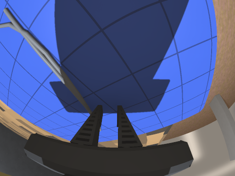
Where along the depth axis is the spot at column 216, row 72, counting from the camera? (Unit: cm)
95.9 cm

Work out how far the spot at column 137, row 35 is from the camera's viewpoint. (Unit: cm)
6.4 cm

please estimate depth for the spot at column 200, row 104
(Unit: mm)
142 mm

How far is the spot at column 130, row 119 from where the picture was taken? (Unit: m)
0.156 m

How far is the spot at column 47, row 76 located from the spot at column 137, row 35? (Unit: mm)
96 mm

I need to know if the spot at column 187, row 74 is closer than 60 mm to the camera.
nope

